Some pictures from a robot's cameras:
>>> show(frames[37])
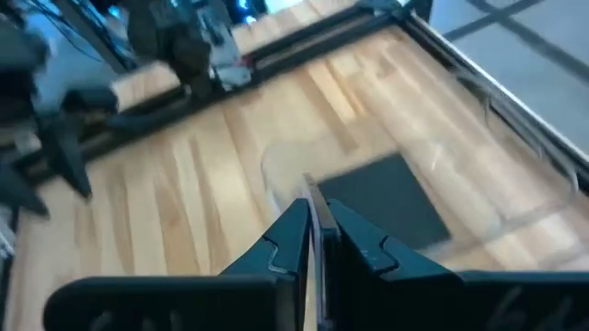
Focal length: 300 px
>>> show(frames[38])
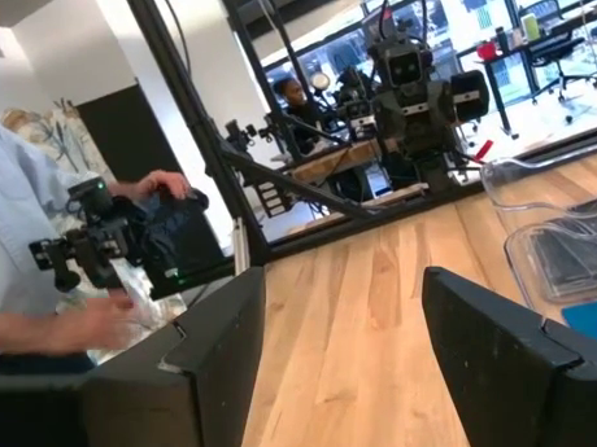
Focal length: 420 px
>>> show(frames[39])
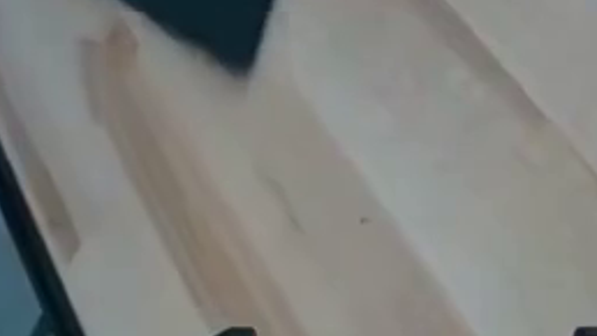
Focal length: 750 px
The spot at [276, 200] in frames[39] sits 0.221 m from the camera.
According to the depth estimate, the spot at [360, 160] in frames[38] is 1.838 m from the camera.
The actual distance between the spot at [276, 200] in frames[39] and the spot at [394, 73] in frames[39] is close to 0.054 m.
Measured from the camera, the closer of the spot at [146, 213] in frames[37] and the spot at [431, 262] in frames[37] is the spot at [431, 262] in frames[37].
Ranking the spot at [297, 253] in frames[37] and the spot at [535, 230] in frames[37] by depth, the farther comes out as the spot at [535, 230] in frames[37].
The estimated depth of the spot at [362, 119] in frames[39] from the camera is 0.199 m.
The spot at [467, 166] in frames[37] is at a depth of 0.379 m.
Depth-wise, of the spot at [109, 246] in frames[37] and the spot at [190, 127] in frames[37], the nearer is the spot at [109, 246] in frames[37].
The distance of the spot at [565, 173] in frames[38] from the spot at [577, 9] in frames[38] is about 3.748 m.
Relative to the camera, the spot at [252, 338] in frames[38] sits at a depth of 0.091 m.
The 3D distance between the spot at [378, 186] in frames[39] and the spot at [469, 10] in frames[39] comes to 0.049 m.
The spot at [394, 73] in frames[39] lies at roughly 0.193 m from the camera.
